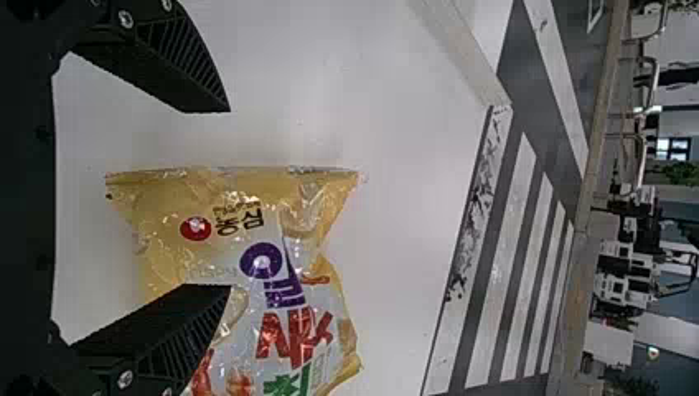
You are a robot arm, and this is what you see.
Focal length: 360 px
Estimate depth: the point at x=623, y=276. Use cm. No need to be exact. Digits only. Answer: 748
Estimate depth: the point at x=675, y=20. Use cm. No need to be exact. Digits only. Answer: 916
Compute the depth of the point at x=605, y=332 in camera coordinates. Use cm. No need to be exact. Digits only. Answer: 705
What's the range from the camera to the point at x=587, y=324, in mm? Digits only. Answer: 7146
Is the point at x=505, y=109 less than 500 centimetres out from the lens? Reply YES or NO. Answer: YES
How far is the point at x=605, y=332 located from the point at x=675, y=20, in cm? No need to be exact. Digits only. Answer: 819
